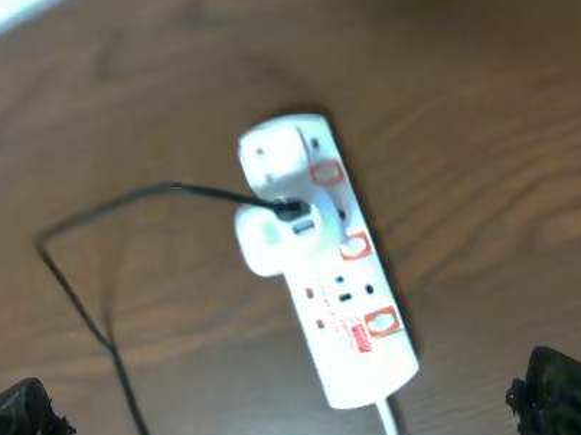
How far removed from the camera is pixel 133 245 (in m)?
0.387

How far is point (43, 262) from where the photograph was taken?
0.406m

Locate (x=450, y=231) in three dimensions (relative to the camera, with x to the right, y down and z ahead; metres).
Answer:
(0.113, 0.010, 0.336)

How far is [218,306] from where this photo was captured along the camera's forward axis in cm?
36.6

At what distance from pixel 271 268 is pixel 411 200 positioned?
11.6 cm

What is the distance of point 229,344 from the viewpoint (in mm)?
361

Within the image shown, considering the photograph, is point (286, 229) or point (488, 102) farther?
point (488, 102)

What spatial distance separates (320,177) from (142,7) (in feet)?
0.755

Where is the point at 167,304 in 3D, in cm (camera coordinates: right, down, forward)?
(-10.0, 7.1, 37.5)

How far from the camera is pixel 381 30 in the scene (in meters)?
0.358

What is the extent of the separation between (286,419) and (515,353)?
0.168 metres

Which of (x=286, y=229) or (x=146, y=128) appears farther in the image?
(x=146, y=128)

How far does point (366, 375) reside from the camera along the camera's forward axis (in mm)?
311

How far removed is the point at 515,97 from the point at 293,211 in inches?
7.07

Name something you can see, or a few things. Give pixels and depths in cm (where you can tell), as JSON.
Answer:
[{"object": "cable", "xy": [88, 317]}, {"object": "socket", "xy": [335, 297], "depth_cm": 32.2}]

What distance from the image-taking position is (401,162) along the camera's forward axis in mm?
348

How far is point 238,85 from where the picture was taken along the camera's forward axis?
379mm

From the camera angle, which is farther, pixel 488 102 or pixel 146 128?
pixel 146 128
